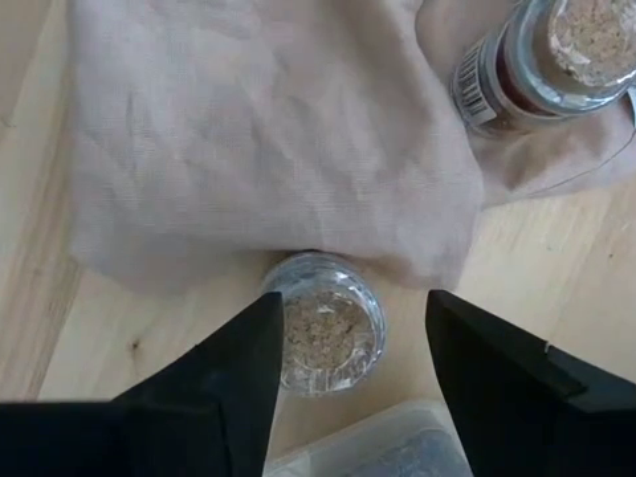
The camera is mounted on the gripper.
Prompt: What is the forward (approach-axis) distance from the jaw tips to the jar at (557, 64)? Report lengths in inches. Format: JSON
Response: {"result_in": 1.1}

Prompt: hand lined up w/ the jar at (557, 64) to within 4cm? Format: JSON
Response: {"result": false}

